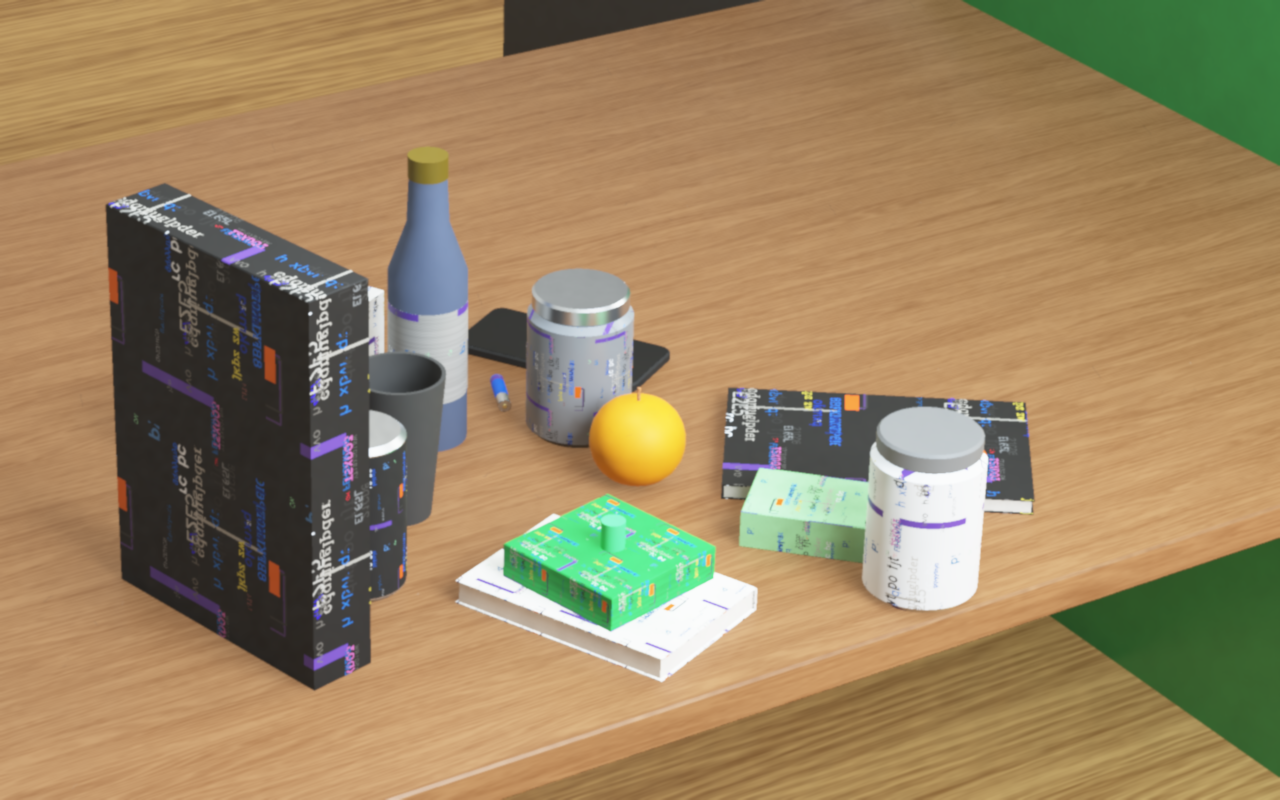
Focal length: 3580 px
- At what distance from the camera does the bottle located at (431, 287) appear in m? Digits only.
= 2.63
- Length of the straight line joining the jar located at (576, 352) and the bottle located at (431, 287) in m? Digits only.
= 0.12
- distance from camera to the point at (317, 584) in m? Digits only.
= 2.36
